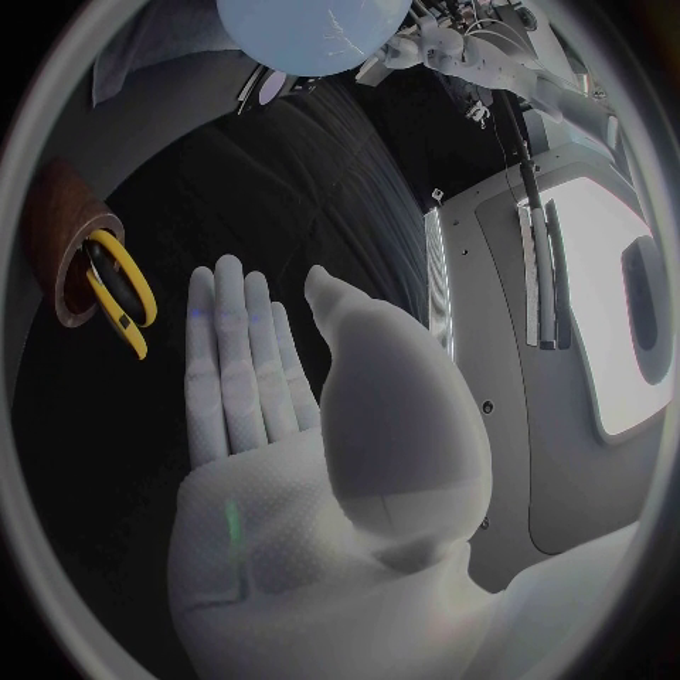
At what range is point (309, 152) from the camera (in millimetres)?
859

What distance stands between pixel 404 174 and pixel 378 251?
1701 mm

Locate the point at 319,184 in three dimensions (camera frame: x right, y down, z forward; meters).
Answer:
(-0.081, -0.655, 0.880)

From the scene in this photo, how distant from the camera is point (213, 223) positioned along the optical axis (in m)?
0.50

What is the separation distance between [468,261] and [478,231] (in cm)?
37.0

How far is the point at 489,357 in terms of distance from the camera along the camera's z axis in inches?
46.07

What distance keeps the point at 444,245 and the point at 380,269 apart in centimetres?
134.6

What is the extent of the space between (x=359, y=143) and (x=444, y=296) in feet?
4.60

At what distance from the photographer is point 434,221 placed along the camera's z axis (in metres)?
2.22

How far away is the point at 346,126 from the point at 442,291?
5.049 feet

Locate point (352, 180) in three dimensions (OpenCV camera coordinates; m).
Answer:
(0.117, -0.862, 1.118)

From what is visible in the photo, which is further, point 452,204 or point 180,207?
point 452,204

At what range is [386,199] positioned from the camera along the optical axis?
4.849 ft

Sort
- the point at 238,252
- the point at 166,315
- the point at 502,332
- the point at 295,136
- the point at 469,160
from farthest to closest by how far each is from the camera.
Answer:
the point at 469,160 → the point at 502,332 → the point at 295,136 → the point at 238,252 → the point at 166,315

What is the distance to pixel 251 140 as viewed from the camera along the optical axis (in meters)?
0.61

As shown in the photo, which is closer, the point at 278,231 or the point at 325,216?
the point at 278,231

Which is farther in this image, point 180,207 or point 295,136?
point 295,136

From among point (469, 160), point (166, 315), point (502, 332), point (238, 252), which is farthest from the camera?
point (469, 160)

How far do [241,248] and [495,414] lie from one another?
1622 millimetres

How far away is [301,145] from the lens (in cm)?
82.0

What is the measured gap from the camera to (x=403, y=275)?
145.2cm

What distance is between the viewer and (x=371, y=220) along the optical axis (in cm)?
122.0

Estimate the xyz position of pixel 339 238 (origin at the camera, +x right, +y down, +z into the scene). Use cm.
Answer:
(2.4, -41.7, 93.2)
